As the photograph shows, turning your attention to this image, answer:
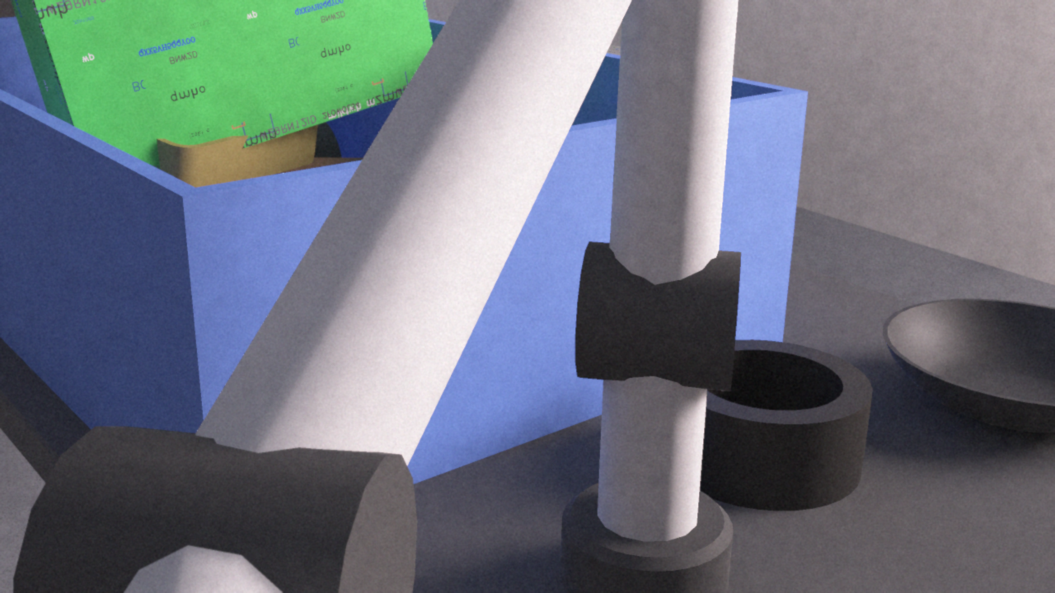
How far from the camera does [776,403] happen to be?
64.7 cm

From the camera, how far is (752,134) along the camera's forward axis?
68.2 cm

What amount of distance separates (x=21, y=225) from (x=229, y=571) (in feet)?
1.729

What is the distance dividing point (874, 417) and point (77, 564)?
541 mm

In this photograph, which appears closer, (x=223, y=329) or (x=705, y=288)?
(x=705, y=288)

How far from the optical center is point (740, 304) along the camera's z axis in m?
0.722

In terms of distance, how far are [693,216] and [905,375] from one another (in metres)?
0.345

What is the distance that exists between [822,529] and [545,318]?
0.177m

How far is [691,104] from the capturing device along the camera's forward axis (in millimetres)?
427

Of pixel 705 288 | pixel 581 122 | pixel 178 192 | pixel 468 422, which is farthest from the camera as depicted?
pixel 581 122

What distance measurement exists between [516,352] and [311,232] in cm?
14.6

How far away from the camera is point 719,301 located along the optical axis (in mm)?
437

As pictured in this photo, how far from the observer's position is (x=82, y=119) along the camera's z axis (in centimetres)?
76.2

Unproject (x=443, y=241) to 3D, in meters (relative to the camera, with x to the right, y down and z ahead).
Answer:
(-0.019, -0.012, 0.260)

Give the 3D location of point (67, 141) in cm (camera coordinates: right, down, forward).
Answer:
(-22.5, -7.6, 56.4)

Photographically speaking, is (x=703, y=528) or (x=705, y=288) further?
(x=703, y=528)

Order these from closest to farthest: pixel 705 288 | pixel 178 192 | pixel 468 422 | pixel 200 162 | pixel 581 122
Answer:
pixel 705 288 → pixel 178 192 → pixel 468 422 → pixel 200 162 → pixel 581 122

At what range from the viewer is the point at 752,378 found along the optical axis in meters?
0.644

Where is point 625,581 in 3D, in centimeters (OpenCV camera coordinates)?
(4.0, 11.6, 47.1)

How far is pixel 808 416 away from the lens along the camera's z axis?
562 mm

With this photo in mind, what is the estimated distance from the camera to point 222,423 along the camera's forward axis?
232mm

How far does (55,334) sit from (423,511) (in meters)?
0.249

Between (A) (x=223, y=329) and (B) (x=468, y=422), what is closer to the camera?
(A) (x=223, y=329)
